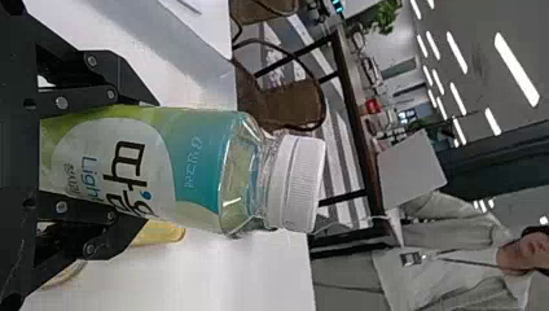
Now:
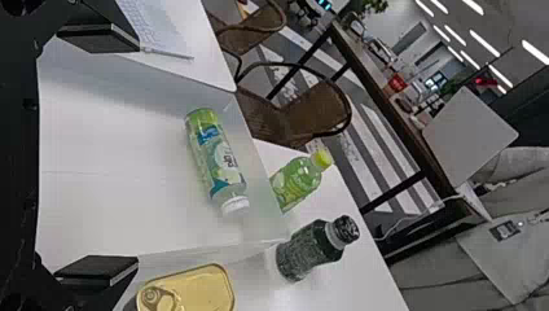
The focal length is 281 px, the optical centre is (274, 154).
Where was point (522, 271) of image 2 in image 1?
[411, 293]
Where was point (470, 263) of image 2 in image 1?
[375, 277]
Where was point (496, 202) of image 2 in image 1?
[412, 234]
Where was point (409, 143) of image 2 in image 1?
[363, 161]
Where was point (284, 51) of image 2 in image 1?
[284, 36]
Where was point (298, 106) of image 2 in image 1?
[279, 94]
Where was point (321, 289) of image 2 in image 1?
[249, 253]
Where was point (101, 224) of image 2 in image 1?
hidden
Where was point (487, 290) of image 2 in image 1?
[379, 301]
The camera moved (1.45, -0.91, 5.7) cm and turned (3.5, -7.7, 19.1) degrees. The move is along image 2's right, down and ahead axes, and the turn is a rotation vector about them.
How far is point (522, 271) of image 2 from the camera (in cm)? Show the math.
In image 1: (411, 293)
Lens distortion: small
Without the rotation = (411, 293) rotated by (-3.5, 7.7, -19.1) degrees = (513, 262)
Shift in x = 513 - 522 = -9 px, too small to triangulate
Estimated depth ≈ 104.5 cm
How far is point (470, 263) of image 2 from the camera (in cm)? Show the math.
In image 1: (375, 277)
Lens distortion: small
Without the rotation = (375, 277) rotated by (-3.5, 7.7, -19.1) degrees = (465, 256)
Shift in y = 256 - 263 = -7 px, too small to triangulate
Estimated depth ≈ 114.8 cm
